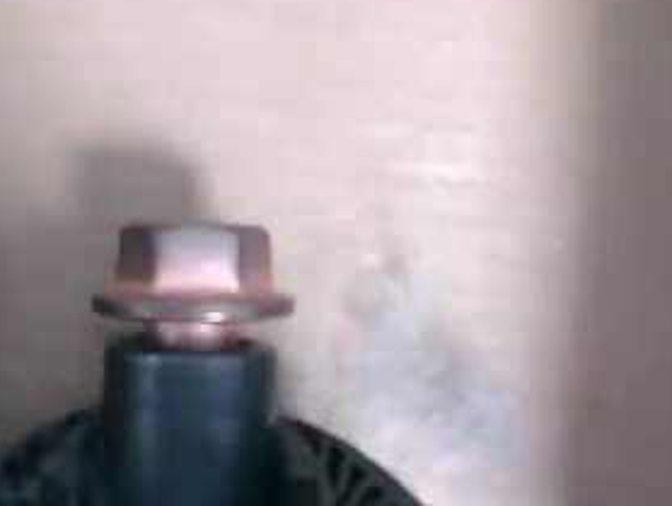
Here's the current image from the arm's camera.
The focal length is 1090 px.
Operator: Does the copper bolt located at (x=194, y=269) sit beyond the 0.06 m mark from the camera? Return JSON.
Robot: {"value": true}
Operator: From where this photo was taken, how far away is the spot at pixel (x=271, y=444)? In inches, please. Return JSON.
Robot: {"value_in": 4.3}
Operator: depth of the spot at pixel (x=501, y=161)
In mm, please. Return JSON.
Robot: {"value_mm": 142}
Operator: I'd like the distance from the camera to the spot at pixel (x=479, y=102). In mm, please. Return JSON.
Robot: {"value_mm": 143}
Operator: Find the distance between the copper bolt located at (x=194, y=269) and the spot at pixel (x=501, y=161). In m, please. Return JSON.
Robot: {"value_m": 0.054}
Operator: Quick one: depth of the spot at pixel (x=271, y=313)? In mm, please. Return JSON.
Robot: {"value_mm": 106}
